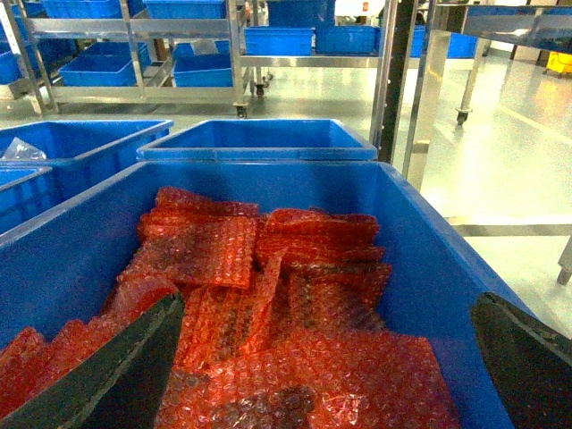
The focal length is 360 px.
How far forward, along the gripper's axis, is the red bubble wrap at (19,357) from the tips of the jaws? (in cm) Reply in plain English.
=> The approach-axis offset between the TCP and the red bubble wrap at (19,357) is 8.0 centimetres.
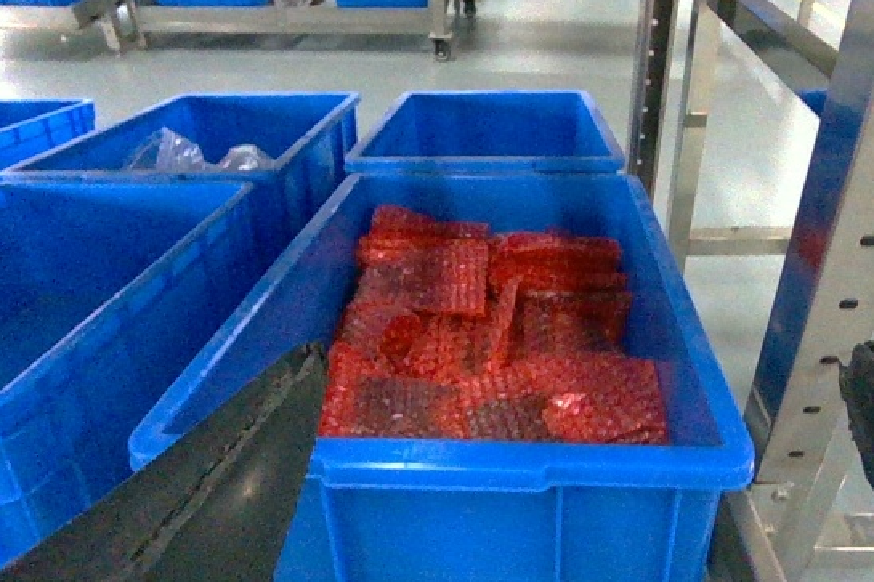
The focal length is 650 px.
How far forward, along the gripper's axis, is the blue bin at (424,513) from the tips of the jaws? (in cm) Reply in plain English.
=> The approach-axis offset between the TCP and the blue bin at (424,513) is 15.3 centimetres.
